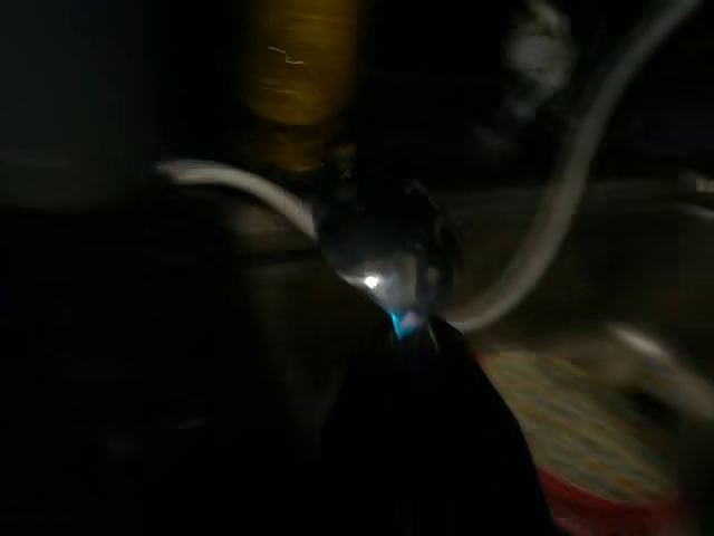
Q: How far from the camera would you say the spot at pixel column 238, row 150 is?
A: 0.304 metres.
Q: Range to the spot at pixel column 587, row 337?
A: 0.503 metres.
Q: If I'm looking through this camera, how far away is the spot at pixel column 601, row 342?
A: 0.508 metres.
